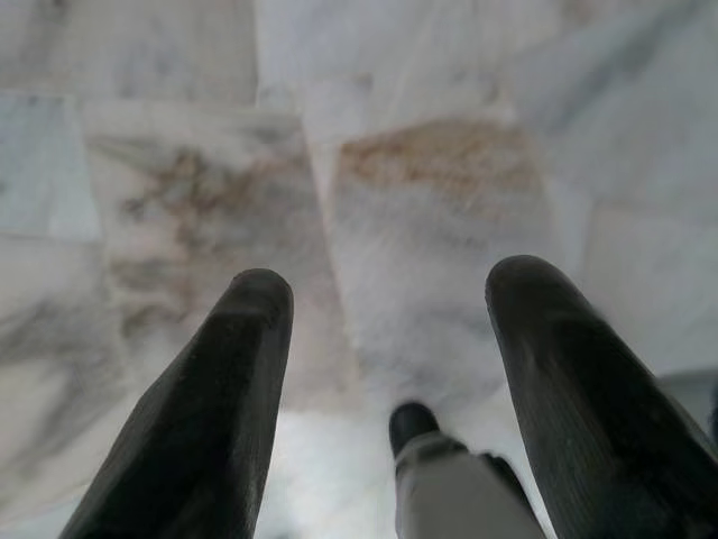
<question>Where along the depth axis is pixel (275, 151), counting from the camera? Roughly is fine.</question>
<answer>65cm</answer>
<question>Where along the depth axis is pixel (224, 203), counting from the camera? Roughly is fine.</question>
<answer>65cm</answer>
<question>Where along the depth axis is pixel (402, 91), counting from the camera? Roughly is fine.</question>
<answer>66cm</answer>
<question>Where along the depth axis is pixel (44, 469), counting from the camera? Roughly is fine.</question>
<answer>63cm</answer>
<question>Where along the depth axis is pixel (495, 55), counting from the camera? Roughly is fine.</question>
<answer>66cm</answer>
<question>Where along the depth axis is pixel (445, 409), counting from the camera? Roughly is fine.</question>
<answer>63cm</answer>
